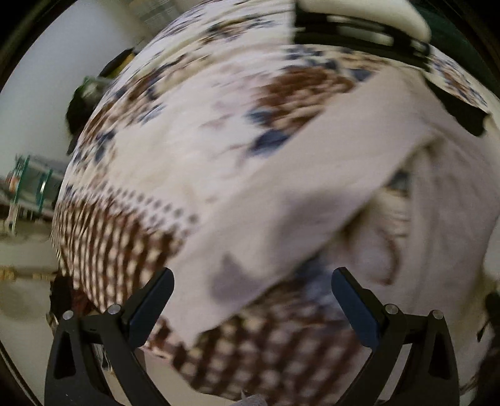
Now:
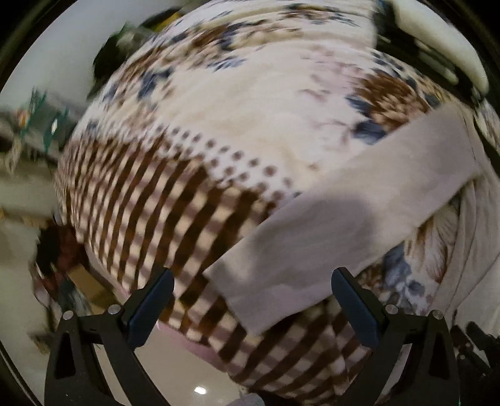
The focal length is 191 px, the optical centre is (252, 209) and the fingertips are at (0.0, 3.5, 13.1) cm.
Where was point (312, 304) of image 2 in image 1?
[225, 321]
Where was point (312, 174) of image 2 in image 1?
[210, 206]
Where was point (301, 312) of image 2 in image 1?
[218, 328]
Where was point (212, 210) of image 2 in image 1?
[146, 252]
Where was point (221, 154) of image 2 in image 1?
[147, 205]
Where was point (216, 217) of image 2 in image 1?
[149, 257]
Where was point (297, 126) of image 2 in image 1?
[199, 163]
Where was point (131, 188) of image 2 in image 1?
[99, 242]
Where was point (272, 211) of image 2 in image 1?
[181, 247]
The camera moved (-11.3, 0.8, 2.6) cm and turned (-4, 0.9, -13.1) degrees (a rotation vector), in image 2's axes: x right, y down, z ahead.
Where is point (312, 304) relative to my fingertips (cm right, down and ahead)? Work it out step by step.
Same point in image 1: (225, 321)
Lens distortion: too large to triangulate
Estimated depth ≈ 15.7 cm
Right of the camera ≈ 5.6 cm
Down from the camera ≈ 8.8 cm
From the fingertips = (right, down, depth) - fingertips = (5.6, 8.8, 15.7) - (0.0, 3.5, 13.1) = (5.6, 5.3, 2.6) cm
Between the fingers? no
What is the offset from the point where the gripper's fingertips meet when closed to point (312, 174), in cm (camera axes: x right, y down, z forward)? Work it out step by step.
Same point in image 1: (210, 206)
Lens distortion: small
With the camera's turn undone = (210, 206) rotated by (4, -0.9, 13.1) degrees = (210, 183)
Shift in x = 210 - 312 = -102 px
Pixels from centre = 210 - 252 = -42 px
Depth = (focal length × move right - pixels from centre × move ahead) / shift = (191 × (-11.3) - (-42) × 2.6) / (-102) = (-2158.3 - (-109.2)) / (-102) = -2049.1 / (-102) = 20.1 cm
Right of the camera ≈ 6.6 cm
Down from the camera ≈ -3.9 cm
From the fingertips = (right, down, depth) - fingertips = (6.6, -3.9, 20.1) - (0.0, 3.5, 13.1) = (6.6, -7.4, 7.0) cm
Between the fingers? no
